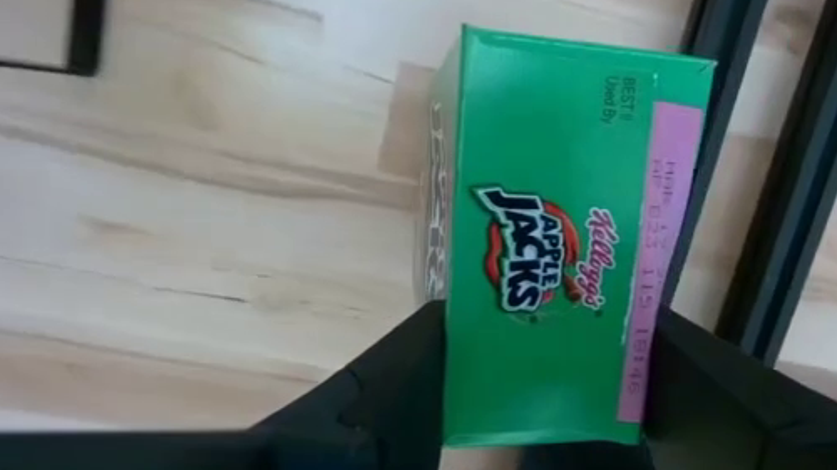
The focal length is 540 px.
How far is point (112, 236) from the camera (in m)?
0.21
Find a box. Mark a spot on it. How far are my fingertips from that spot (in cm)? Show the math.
Where the fingertips would meet: at (536, 325), depth ≈ 10.9 cm
Box: at (566, 119), depth ≈ 8.8 cm
Ahead = object depth − fingertip depth = 8.8 − 10.9 = -2.1 cm
Right of the fingertips ≈ 0.3 cm
Down from the fingertips ≈ -3.7 cm
Straight-line distance = √(ahead² + right² + down²) = √((-2.1)² + 0.3² + (-3.7)²) = 4.3 cm
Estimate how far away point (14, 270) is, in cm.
21.1
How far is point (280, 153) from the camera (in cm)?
21.4
